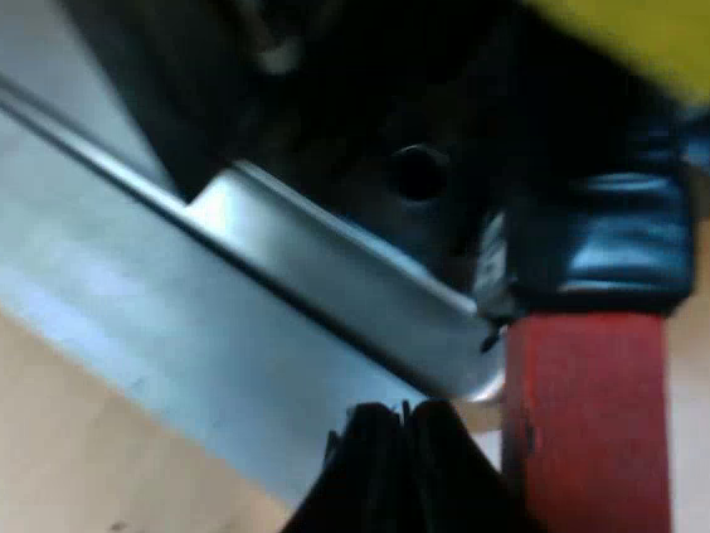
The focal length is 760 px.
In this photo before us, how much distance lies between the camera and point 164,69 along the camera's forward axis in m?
0.20

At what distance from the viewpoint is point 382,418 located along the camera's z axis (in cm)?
10.8

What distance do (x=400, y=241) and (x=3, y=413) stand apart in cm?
16.0

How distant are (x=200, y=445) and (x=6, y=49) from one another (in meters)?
0.15

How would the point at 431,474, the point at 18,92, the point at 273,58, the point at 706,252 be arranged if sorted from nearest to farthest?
1. the point at 431,474
2. the point at 273,58
3. the point at 18,92
4. the point at 706,252

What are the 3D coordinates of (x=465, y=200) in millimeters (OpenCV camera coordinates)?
(36, -21, 248)

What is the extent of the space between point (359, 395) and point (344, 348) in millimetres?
15

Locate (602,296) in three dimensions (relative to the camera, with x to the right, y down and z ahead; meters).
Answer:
(0.029, 0.004, 0.090)

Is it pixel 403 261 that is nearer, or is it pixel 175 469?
pixel 403 261

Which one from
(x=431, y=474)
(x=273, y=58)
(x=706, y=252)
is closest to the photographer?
(x=431, y=474)

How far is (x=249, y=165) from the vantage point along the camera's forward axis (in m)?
0.25

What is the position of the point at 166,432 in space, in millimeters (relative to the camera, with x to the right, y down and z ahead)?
(-69, 61, 283)

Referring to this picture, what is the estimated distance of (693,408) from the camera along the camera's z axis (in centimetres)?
28.7

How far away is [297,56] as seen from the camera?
23.5cm

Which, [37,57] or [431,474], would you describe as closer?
[431,474]

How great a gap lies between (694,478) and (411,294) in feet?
0.45

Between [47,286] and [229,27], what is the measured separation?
0.318 feet

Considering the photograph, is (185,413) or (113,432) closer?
(185,413)

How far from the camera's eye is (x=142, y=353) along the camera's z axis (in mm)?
236

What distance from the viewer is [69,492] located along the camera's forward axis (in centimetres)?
27.7

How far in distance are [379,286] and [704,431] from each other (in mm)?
143

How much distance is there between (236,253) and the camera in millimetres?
246

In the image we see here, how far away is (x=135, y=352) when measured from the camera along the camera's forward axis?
236 millimetres
